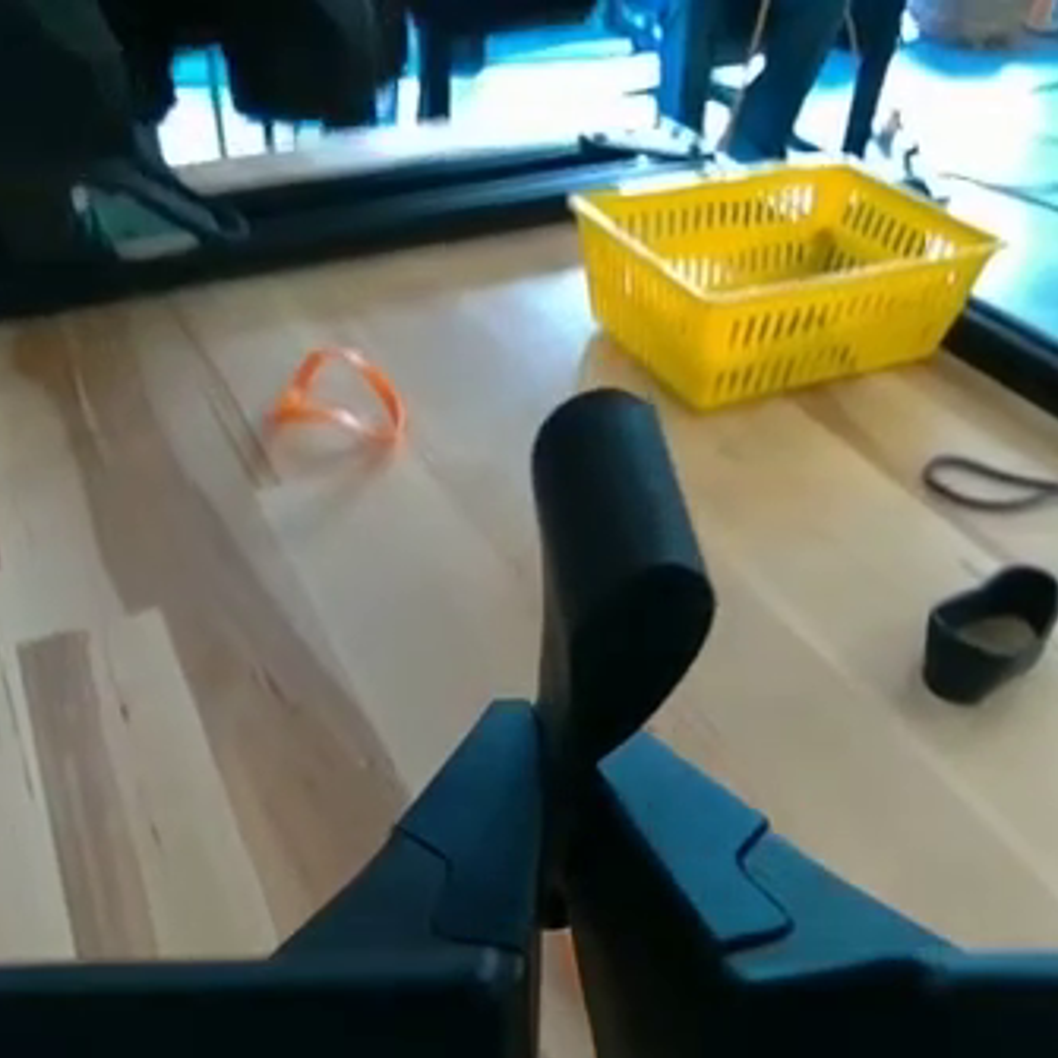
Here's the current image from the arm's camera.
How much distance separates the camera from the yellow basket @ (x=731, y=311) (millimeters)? 381
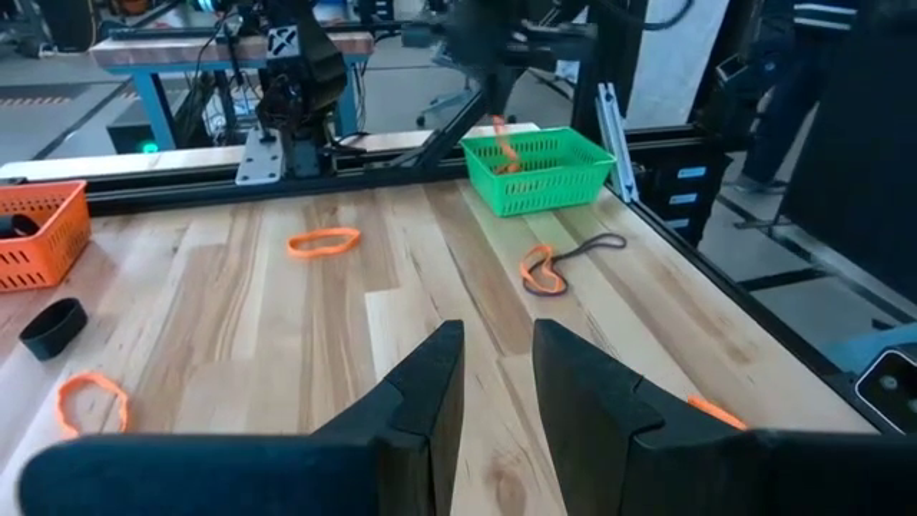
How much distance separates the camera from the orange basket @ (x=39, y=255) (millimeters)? 389
